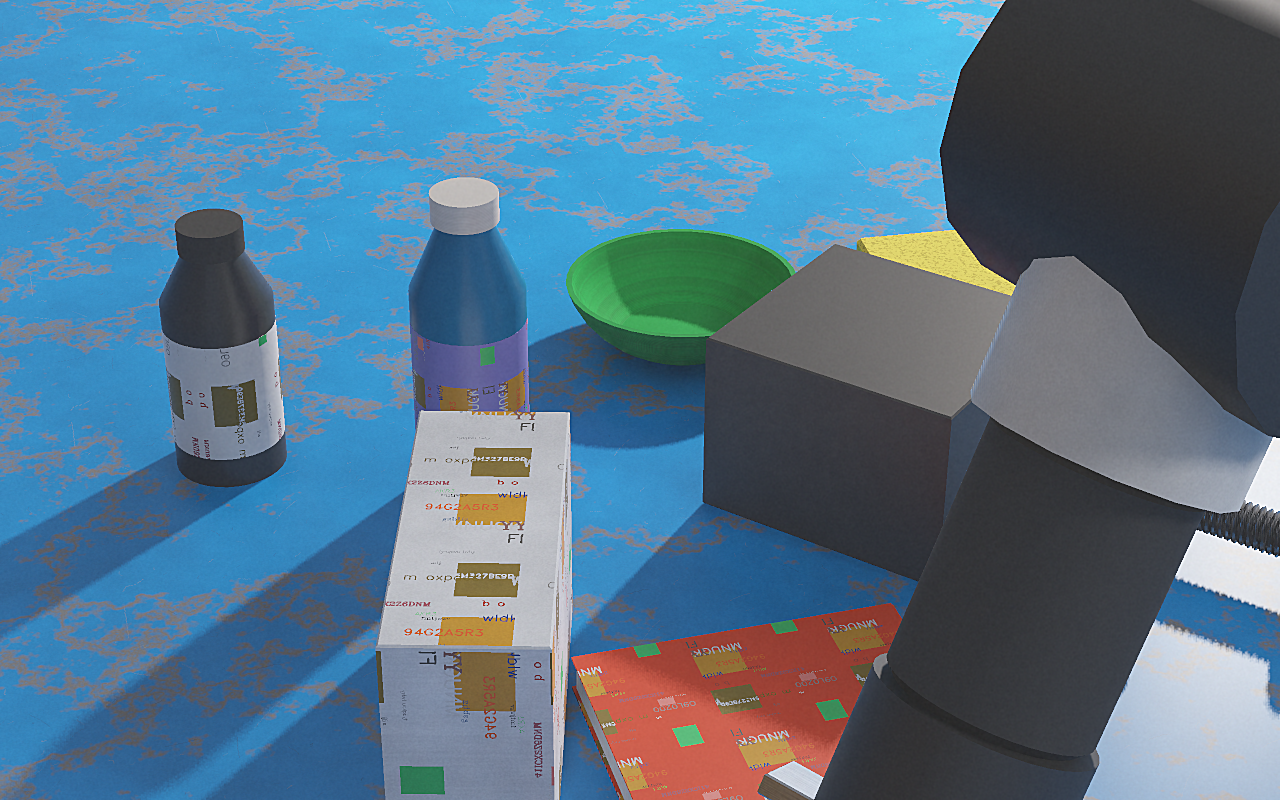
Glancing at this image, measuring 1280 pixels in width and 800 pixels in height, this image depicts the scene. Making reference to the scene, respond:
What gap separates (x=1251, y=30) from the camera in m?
0.513

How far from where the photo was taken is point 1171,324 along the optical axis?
514mm

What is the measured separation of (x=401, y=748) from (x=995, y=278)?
0.481 meters

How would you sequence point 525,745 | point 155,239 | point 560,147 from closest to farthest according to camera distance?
point 525,745, point 155,239, point 560,147

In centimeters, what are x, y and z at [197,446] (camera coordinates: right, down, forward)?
(-20.3, 2.1, 106.6)

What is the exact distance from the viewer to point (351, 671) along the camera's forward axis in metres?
0.955

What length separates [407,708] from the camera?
2.686ft

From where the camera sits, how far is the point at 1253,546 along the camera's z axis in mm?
1002

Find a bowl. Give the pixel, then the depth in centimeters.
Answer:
(671, 289), 122.6 centimeters

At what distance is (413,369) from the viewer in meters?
1.032

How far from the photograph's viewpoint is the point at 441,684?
813mm

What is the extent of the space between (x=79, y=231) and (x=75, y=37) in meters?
0.296

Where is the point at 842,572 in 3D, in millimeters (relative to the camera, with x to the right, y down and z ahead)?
(89, 75, 1017)

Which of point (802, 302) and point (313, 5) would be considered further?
point (313, 5)

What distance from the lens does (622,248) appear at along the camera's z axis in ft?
4.008

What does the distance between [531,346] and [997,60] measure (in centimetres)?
65.9

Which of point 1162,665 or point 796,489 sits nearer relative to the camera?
point 1162,665

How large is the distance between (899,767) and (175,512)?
0.570 m
